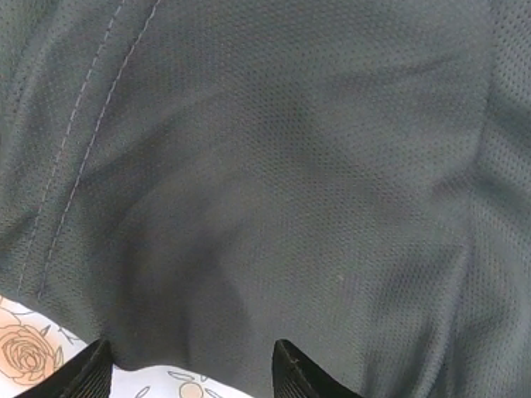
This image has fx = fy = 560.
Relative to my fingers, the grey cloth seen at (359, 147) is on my right.
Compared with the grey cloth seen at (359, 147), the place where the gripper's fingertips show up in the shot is lower.
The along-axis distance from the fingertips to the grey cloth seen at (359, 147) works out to 3.3 centimeters.
